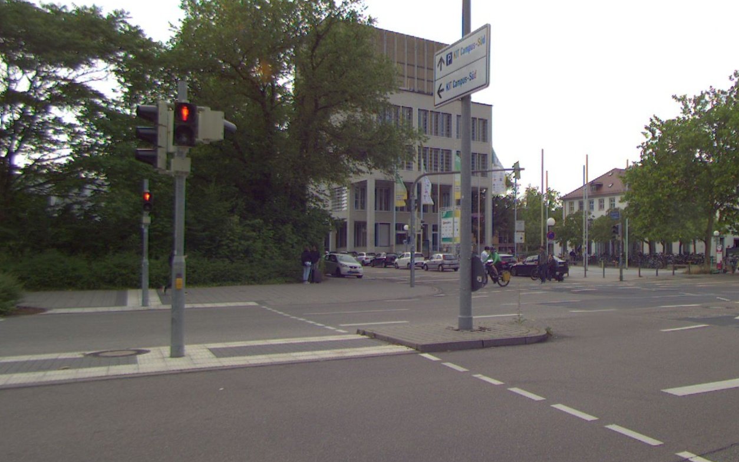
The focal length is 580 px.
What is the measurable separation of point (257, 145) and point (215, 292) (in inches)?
592

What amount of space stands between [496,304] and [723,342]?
6897 millimetres

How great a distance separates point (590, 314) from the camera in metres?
11.2

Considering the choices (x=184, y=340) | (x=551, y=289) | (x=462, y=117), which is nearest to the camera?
(x=184, y=340)

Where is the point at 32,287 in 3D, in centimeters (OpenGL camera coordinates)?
(-1091, -180, -2067)

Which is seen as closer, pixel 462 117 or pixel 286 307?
pixel 462 117

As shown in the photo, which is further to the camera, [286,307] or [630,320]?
[286,307]

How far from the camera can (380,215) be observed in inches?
2800

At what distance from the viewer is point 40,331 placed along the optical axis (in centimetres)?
1050

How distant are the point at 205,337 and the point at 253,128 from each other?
28.0 m

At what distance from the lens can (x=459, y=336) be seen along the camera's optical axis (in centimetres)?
823

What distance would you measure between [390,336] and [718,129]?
35.0 meters

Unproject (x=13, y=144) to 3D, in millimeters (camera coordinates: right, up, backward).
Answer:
(-13554, 3215, -24512)

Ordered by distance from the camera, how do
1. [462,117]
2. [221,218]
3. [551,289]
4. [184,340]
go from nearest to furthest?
[184,340] < [462,117] < [551,289] < [221,218]

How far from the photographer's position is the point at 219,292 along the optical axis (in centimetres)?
1955

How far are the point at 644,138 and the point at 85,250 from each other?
32470mm

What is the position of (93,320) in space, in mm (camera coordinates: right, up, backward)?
(-5521, -1753, -12639)

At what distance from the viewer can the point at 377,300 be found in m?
17.0

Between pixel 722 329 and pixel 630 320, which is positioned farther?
pixel 630 320

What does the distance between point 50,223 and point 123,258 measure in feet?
9.93

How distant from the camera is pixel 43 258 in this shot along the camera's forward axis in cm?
2183

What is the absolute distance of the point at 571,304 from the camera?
45.5 ft

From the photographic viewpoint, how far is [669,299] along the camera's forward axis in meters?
14.6
